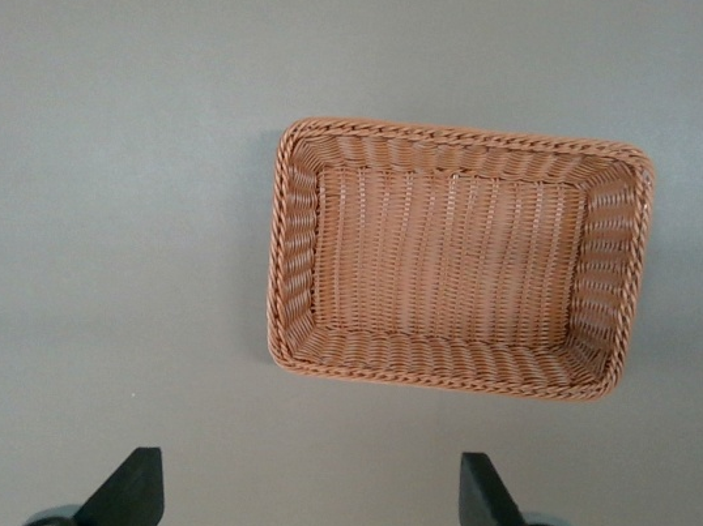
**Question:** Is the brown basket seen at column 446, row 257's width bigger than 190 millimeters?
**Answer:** Yes.

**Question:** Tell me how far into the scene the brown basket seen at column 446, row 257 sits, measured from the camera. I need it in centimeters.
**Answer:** 53.5

